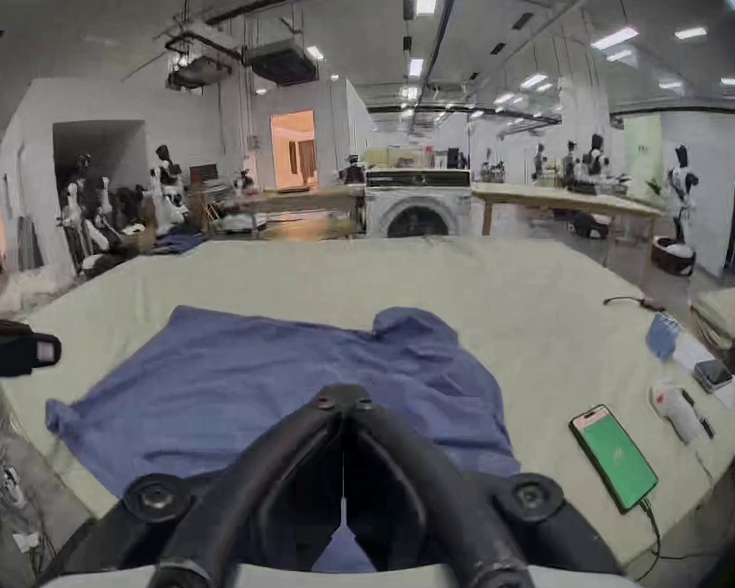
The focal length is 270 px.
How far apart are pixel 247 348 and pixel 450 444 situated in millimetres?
344

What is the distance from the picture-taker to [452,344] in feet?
1.364

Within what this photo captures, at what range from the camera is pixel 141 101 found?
273.2cm

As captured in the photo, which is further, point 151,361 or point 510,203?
point 510,203

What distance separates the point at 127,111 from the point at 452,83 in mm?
8369

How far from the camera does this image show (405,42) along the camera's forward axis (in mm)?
5505

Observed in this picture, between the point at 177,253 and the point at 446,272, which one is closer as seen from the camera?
the point at 446,272

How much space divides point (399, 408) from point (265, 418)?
163 mm

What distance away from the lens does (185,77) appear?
3.378m

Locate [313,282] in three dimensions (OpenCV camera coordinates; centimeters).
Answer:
(-14.2, -2.9, 70.2)

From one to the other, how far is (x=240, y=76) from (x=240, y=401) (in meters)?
6.841

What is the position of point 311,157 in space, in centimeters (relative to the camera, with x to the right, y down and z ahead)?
(-129.5, -323.5, 571.7)

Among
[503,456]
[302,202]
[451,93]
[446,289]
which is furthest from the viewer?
[451,93]

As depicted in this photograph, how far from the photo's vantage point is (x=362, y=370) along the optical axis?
374mm

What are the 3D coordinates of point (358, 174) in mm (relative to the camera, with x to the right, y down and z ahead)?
(-82, -1261, 2650)

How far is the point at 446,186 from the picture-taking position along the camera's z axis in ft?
4.324

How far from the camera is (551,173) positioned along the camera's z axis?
4914mm

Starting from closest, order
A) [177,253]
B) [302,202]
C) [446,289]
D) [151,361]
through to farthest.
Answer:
[151,361], [446,289], [177,253], [302,202]

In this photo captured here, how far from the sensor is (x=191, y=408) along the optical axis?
296mm

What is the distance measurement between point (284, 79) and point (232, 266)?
6026mm

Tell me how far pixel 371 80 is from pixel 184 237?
789.9 centimetres

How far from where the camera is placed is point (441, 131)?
6.676 m

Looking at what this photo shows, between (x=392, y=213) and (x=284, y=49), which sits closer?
(x=392, y=213)
